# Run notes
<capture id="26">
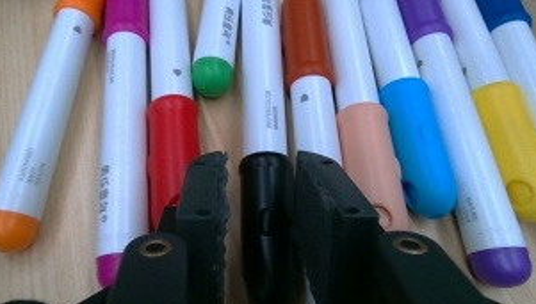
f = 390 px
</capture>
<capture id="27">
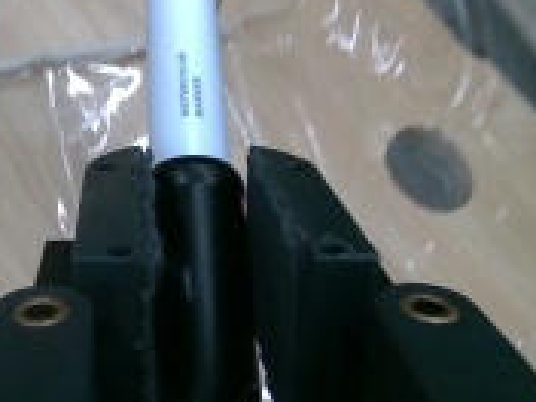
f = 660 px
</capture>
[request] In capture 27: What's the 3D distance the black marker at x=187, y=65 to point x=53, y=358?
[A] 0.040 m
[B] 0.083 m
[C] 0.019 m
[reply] [B]
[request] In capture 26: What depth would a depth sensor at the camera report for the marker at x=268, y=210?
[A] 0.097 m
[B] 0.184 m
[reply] [A]
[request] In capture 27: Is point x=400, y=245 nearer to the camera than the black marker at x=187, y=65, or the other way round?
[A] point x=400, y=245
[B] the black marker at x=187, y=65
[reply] [B]
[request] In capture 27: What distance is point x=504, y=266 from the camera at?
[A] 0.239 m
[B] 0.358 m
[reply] [B]
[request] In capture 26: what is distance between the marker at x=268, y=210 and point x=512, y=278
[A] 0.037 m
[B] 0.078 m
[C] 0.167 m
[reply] [B]
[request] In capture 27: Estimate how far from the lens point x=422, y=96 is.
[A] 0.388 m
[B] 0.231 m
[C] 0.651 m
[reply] [A]
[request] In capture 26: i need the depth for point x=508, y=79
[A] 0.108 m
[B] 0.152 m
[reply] [B]
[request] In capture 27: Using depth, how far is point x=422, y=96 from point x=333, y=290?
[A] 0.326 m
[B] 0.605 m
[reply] [A]
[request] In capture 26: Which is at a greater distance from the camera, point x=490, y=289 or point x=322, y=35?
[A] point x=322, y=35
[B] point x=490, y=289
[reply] [A]
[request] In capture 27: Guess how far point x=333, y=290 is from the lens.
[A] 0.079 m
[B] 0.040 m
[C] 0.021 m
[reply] [A]
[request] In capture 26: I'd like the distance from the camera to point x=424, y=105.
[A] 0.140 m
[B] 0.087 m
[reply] [A]
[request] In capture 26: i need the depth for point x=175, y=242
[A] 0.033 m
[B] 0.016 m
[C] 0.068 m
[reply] [C]
